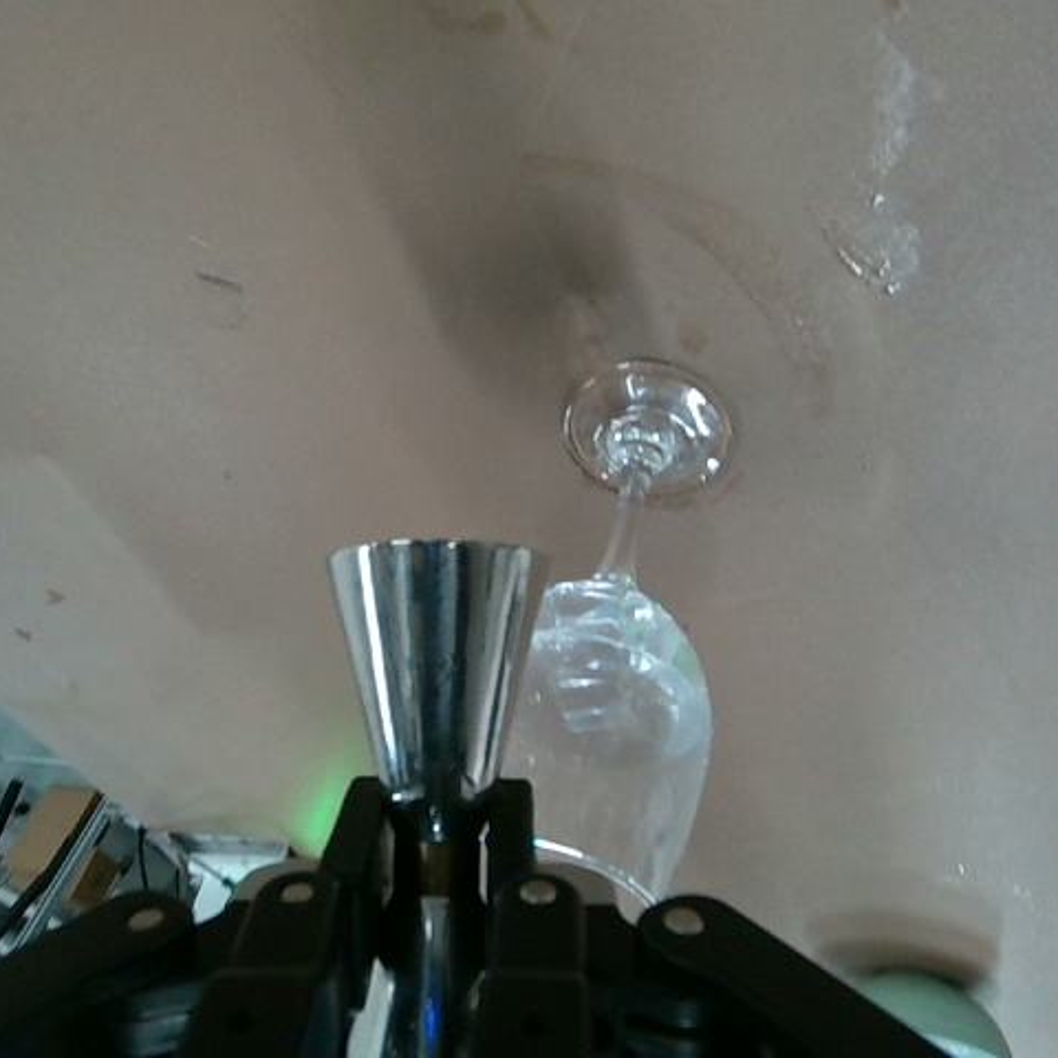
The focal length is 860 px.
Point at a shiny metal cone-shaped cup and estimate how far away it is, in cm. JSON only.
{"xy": [437, 611], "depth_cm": 13.9}
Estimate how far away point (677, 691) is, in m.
0.258
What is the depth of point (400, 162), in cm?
29.6
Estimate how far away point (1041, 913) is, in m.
0.555
